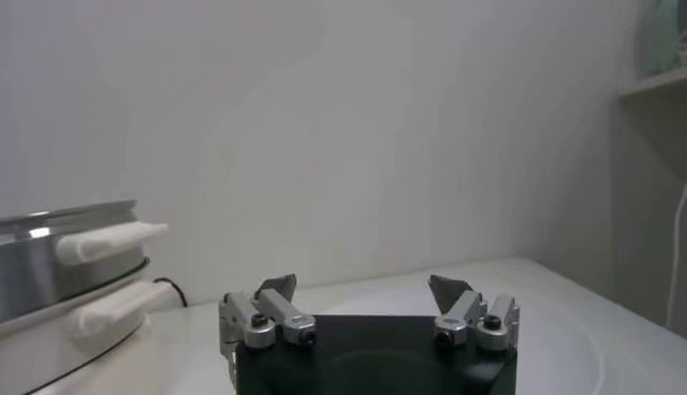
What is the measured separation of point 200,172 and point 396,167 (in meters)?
0.379

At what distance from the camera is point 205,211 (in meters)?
0.682

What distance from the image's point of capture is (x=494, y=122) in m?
0.680

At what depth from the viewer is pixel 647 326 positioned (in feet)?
1.237

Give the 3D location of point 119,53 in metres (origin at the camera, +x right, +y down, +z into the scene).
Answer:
(-0.427, -0.273, 0.652)

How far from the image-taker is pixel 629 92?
656 millimetres

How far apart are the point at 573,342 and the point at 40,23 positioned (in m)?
0.975

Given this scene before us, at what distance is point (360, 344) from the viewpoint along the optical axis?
143 millimetres

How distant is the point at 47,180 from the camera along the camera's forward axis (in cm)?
67.9

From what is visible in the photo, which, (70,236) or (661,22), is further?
(661,22)

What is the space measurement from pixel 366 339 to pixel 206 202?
0.605 metres

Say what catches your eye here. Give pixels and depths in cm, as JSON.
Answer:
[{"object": "steamer", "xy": [54, 279], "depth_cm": 26.8}]

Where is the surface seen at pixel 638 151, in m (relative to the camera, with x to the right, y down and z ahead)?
(0.579, -0.094, 0.694)

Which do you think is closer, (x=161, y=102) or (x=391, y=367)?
(x=391, y=367)

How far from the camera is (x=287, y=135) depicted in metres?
0.670

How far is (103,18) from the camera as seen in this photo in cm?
64.9

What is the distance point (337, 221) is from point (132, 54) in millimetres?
498

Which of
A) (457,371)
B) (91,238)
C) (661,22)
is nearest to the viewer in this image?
(457,371)
